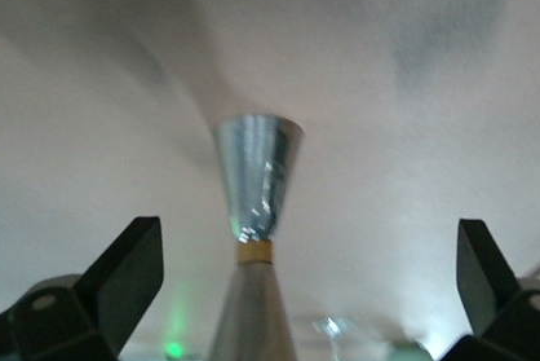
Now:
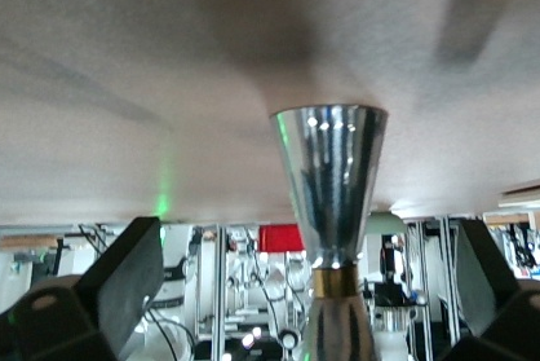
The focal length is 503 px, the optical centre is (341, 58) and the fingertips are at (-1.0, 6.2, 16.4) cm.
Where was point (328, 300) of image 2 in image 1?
[239, 270]
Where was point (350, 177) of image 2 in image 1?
[266, 181]
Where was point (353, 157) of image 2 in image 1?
[268, 163]
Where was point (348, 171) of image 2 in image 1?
[263, 172]
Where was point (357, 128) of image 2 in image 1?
[269, 136]
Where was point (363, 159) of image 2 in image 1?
[277, 165]
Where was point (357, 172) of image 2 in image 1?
[270, 177]
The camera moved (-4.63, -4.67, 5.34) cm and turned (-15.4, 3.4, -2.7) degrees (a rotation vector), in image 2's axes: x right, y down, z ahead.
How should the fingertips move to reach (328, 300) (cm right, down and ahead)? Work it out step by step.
Match in image 1: (239, 270)
Lens distortion: small
Without the rotation = (239, 270) rotated by (15.4, -3.4, 2.7) degrees = (209, 120)
Parallax in y = 120 - 300 = -180 px
Pixels from centre = 120 - 58 = 62 px
Depth = (focal length · move down - pixels from centre · move ahead) / parallax = (503 · (-4.67) - 62 · 5.34) / (-180) = (-2349.01 - 331.08) / (-180) = -2680.09 / (-180) = 14.9 cm
Right of the camera = (x - centre x) · depth / focal length = (328 - 341) · 14.9 / 503 = -0.4 cm
Down from the camera = (y - centre y) · depth / focal length = (300 - 58) · 14.9 / 503 = 7.2 cm
From the fingertips = (right, down, depth) - fingertips = (-0.4, 7.2, 14.9) - (-1.0, 6.2, 16.4) = (0.6, 1.0, -1.5) cm
Would the fingertips close on that exact spot? yes
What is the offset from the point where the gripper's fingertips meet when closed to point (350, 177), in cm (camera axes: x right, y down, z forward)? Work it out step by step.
Match in image 1: (266, 181)
Lens distortion: small
Without the rotation = (266, 181) rotated by (15.4, -3.4, 2.7) degrees = (235, 40)
Parallax in y = 40 - 177 = -137 px
Pixels from centre = 40 - 58 = -18 px
Depth = (focal length · move down - pixels from centre · move ahead) / parallax = (503 · (-4.67) - (-18) · 5.34) / (-137) = (-2349.01 - (-96.12)) / (-137) = -2252.89 / (-137) = 16.4 cm
Right of the camera = (x - centre x) · depth / focal length = (350 - 341) · 16.4 / 503 = 0.3 cm
Down from the camera = (y - centre y) · depth / focal length = (177 - 58) · 16.4 / 503 = 3.9 cm
From the fingertips = (right, down, depth) - fingertips = (0.3, 3.9, 16.4) - (-1.0, 6.2, 16.4) = (1.3, -2.3, 0.0) cm
Would the fingertips close on that exact spot? no
